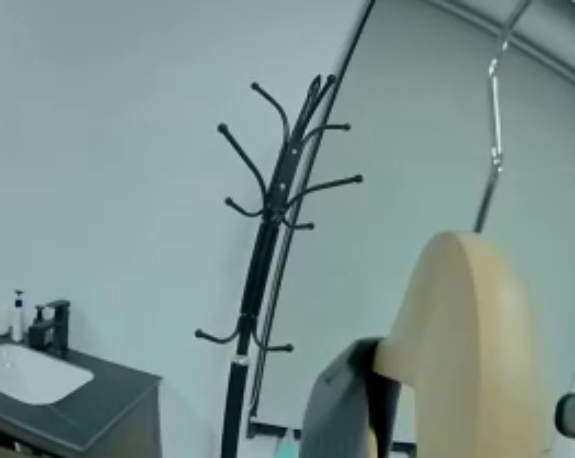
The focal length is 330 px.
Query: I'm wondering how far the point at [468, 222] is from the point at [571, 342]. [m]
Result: ~0.87 m
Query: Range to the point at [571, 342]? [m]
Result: ~1.15 m
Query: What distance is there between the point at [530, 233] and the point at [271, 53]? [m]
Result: ~1.29 m
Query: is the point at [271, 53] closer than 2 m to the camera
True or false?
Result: true
